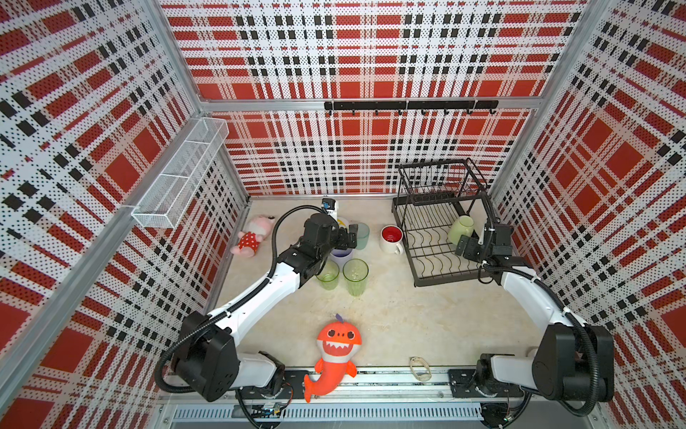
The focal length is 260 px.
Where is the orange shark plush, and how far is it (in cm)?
(337, 342), 75.5 cm
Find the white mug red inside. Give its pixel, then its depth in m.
(392, 236), 1.066 m
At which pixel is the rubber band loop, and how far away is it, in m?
(423, 378), 0.744 m
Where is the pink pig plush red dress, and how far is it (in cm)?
(249, 240), 100.3 cm
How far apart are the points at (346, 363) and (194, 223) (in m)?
0.684
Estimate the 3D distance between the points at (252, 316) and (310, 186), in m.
0.868
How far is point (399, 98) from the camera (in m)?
0.918
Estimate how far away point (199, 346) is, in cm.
45.3
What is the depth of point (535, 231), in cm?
98.3
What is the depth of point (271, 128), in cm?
100.3
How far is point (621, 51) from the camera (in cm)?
66.2
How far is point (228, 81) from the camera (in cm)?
86.7
